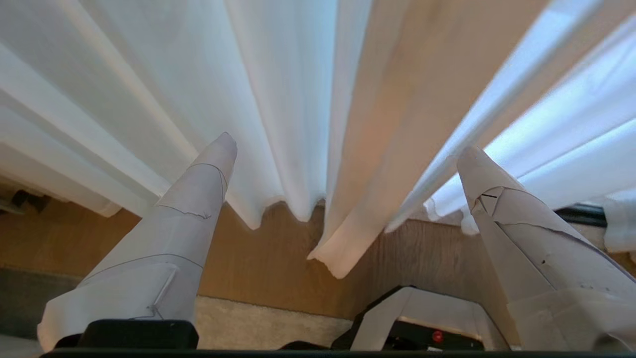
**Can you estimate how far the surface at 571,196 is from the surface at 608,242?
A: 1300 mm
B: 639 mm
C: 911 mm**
B

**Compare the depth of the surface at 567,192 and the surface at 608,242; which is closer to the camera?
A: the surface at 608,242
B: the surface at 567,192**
B

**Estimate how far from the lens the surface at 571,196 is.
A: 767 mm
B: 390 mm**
A

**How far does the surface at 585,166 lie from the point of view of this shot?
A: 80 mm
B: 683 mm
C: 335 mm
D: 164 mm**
B

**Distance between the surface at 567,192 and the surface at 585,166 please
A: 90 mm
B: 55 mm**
A

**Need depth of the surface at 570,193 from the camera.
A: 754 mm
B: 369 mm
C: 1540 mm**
A

